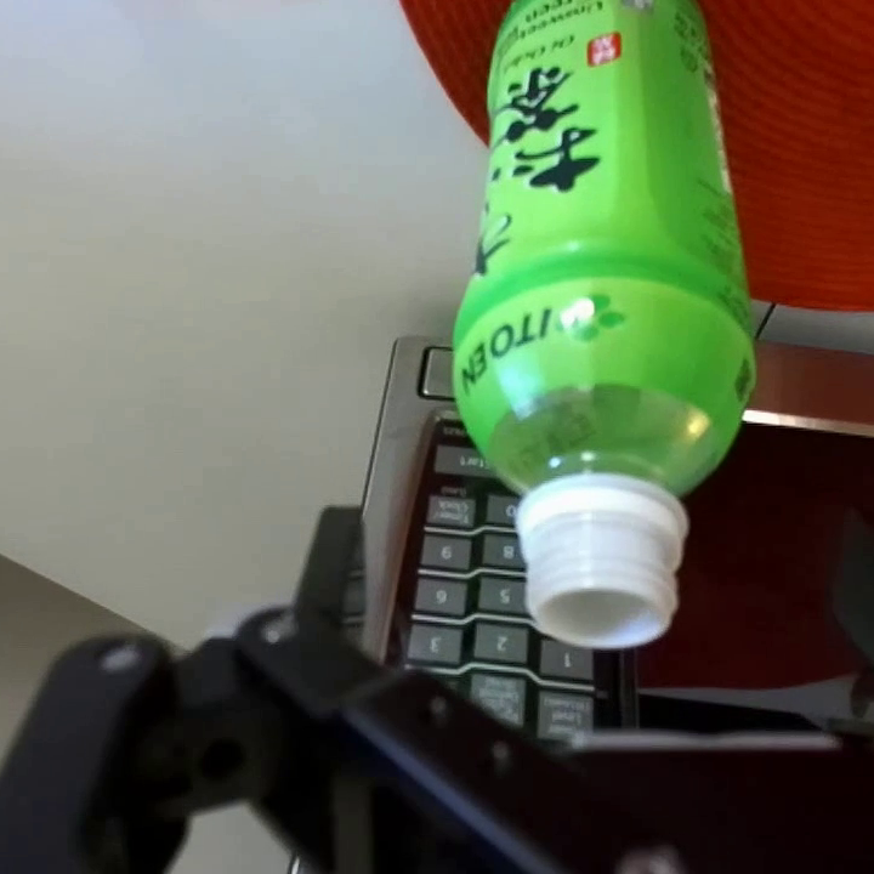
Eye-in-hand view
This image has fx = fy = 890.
Say right or left: which way should the bottle move to be centred horizontally in this photo? left
Is the width of the white cap at (600,520) under 1.6cm? True or false? false
Which direction on screen, down or up, brings the bottle to the white cap at (600,520)? down
Left or right: in which direction does the white cap at (600,520) need to move to be horizontally centred, with the camera kept still? left
